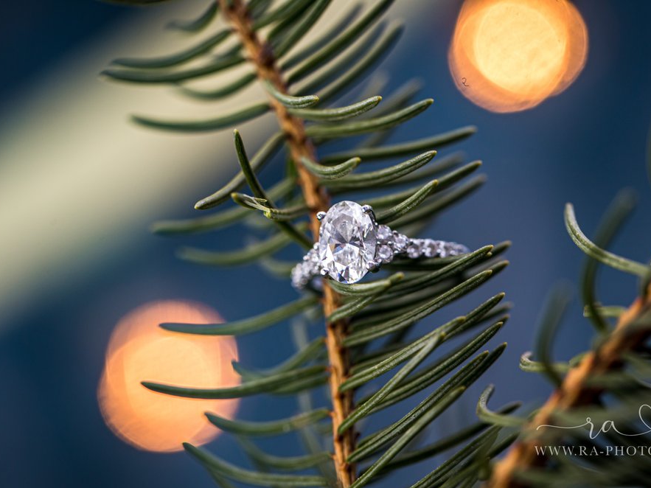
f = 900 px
| viewer distance to the sparkling gemstone at [346, 242] (centimeters) | 9.6 |
| the surface at [356, 231] depth from viewpoint (centimeters) | 9.5 |
| dist the sparkling gemstone at [346, 242] to the surface at [255, 5] (centimeters) | 3.2 |
| dist the engagement ring at [361, 245] to the surface at [321, 256] (centimeters) | 0.5 |
| point-to-point distance the surface at [356, 231]–the surface at [348, 212] (centimeters) | 0.2 |
| viewer distance to the engagement ring (centimeters) | 9.5 |
